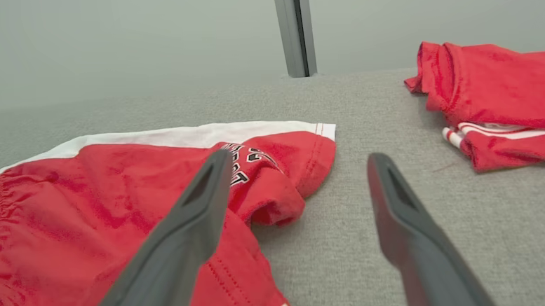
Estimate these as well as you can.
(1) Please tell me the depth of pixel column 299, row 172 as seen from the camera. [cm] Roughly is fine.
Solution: 23cm or so.
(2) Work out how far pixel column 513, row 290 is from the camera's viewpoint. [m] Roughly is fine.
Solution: That's 0.16m.
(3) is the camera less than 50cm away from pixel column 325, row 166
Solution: yep
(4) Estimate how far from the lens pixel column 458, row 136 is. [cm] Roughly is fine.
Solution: About 24cm.
